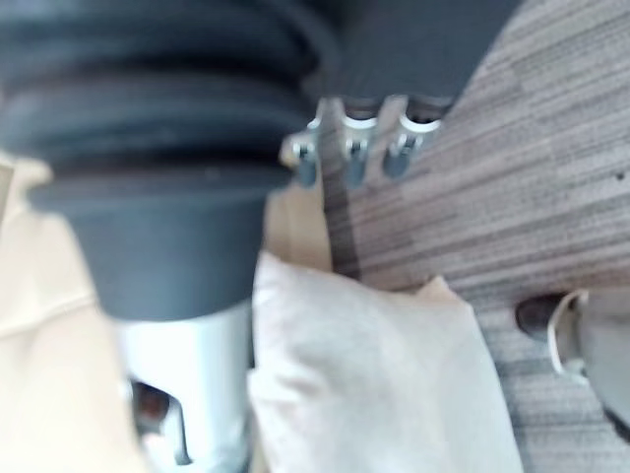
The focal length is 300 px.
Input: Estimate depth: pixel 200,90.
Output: 39 millimetres.
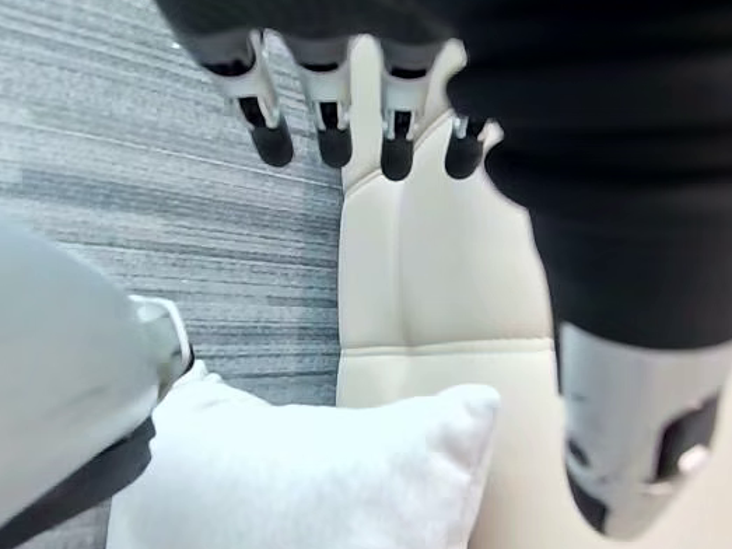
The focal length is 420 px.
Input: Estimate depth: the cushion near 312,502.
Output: 224 millimetres.
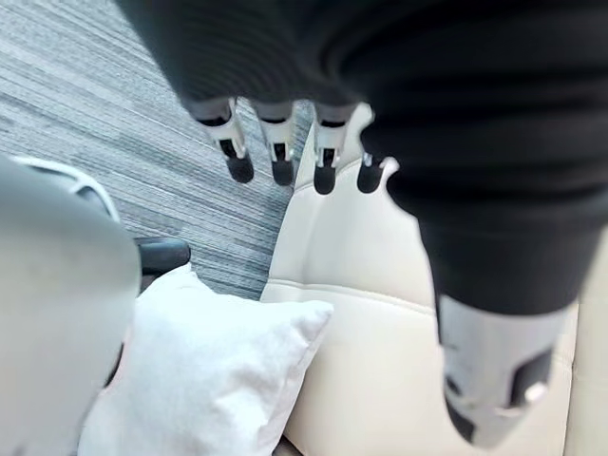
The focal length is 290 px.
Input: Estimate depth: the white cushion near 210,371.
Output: 276 millimetres.
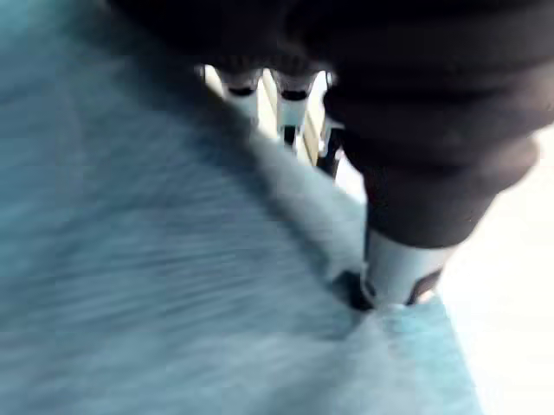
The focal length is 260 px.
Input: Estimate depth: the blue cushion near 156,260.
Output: 60 millimetres.
